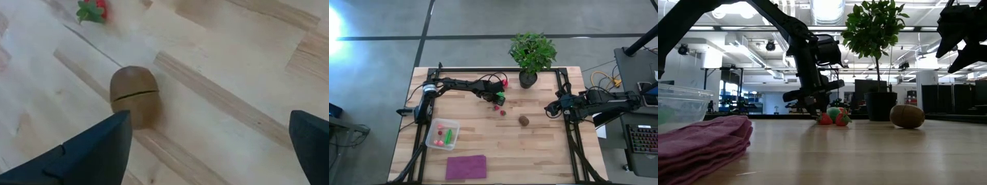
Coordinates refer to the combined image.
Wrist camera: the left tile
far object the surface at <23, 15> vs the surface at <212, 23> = surface at <23, 15>
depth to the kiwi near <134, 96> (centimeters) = 25.6
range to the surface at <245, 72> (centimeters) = 24.6
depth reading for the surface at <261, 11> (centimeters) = 24.5
